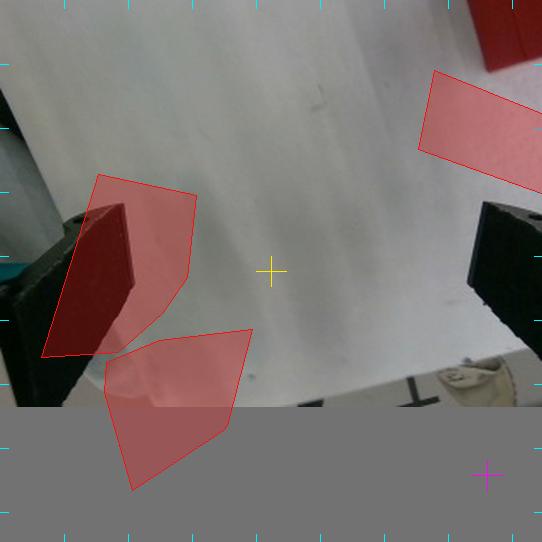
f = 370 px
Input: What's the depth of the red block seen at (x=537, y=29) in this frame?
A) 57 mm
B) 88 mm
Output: B) 88 mm
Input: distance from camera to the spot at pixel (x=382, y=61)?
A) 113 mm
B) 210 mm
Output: A) 113 mm
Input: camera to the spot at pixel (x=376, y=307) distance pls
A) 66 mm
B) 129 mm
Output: B) 129 mm
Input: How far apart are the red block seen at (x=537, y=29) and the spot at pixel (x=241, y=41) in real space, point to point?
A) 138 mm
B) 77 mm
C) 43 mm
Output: B) 77 mm
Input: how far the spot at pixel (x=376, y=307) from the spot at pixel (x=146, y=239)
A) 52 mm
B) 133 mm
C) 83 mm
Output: C) 83 mm
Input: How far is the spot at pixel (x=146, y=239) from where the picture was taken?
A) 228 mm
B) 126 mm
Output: B) 126 mm
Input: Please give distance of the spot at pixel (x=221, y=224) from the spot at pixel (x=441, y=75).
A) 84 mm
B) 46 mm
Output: A) 84 mm
